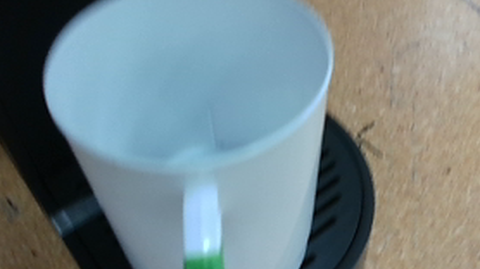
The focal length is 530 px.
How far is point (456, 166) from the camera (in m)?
0.255
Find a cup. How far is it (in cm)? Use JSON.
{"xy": [189, 112], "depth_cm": 19.2}
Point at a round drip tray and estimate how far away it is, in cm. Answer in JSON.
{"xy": [344, 207], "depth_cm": 20.5}
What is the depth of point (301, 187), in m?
0.146
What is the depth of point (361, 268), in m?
0.208
